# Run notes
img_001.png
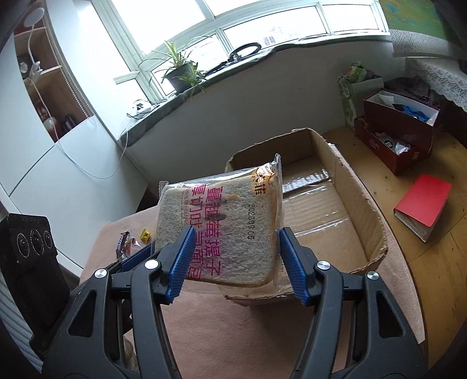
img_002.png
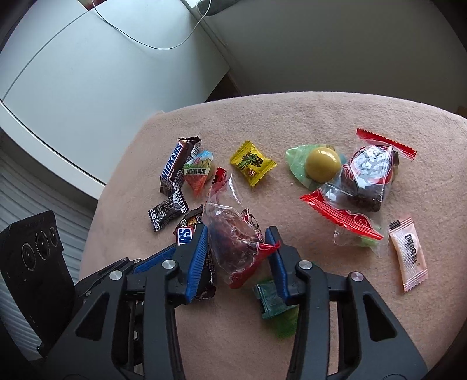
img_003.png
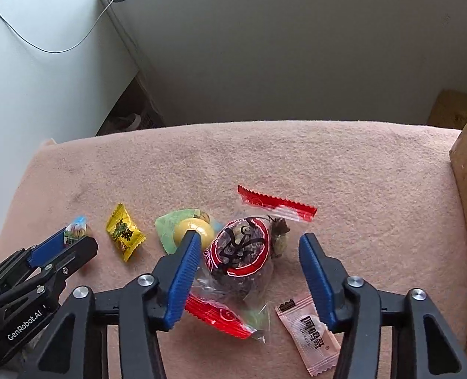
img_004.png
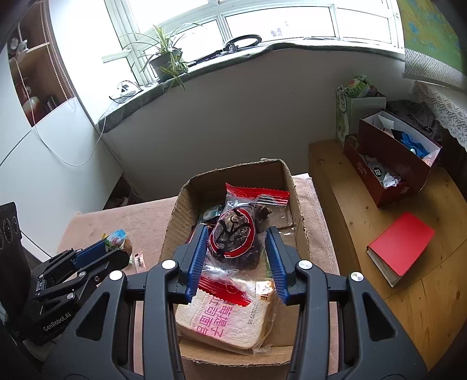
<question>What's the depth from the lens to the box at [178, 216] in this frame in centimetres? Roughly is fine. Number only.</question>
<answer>26</answer>
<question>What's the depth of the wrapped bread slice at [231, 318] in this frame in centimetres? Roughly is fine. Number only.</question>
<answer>14</answer>
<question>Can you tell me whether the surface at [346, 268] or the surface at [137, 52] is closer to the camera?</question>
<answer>surface at [346, 268]</answer>
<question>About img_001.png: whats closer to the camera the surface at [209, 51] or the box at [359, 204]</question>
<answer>box at [359, 204]</answer>
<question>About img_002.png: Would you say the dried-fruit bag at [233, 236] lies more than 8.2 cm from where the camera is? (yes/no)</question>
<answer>yes</answer>
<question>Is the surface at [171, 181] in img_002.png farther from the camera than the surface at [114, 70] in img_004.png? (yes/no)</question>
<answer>no</answer>
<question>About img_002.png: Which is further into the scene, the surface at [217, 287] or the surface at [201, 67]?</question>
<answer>surface at [201, 67]</answer>
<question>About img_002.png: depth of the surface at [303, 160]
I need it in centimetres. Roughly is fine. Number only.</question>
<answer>14</answer>
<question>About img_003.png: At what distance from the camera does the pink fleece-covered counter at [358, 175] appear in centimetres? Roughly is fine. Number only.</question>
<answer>14</answer>
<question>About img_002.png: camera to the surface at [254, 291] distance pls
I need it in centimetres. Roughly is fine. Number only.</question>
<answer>11</answer>
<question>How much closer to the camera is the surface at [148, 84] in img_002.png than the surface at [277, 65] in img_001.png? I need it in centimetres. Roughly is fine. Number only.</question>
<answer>19</answer>
